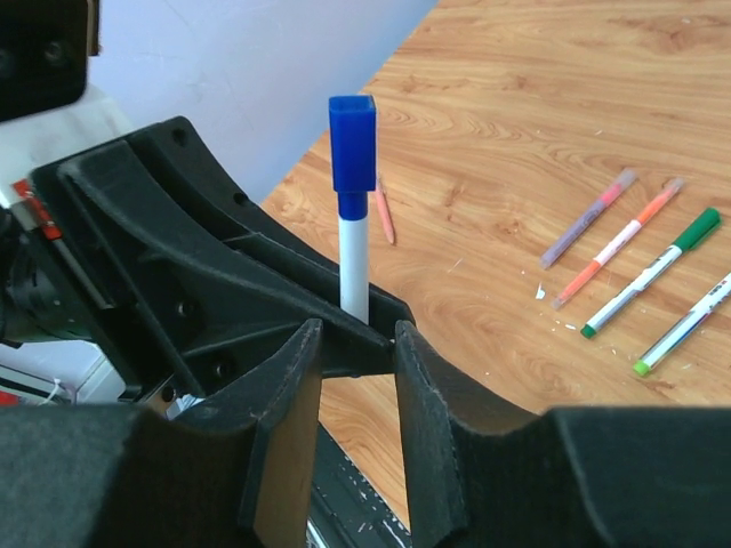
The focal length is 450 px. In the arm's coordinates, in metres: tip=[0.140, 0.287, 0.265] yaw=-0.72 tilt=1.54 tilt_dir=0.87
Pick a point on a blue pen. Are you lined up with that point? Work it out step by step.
Blue pen: at (354, 268)
Going straight down, the gripper lands at: (343, 329)
Error right in the image ≈ 0.013 m
Error up in the image ≈ 0.010 m
Image right, in the arm's axes = (cos(yaw), sin(yaw)) = (cos(-0.72), sin(-0.72)) = (0.752, -0.659)
Image up, in the arm's axes = (-sin(yaw), cos(yaw)) = (0.659, 0.752)
Move = error right × image right + error up × image up = 0.013 × (0.752, -0.659) + 0.010 × (0.659, 0.752) = (0.016, -0.001) m
Target = tip + move = (0.140, 0.287) + (0.016, -0.001) = (0.156, 0.286) m
Length of the move = √(0.016² + (-0.001)²) = 0.016 m
Lined up (within 0.02 m)? 0.016 < 0.02, so yes
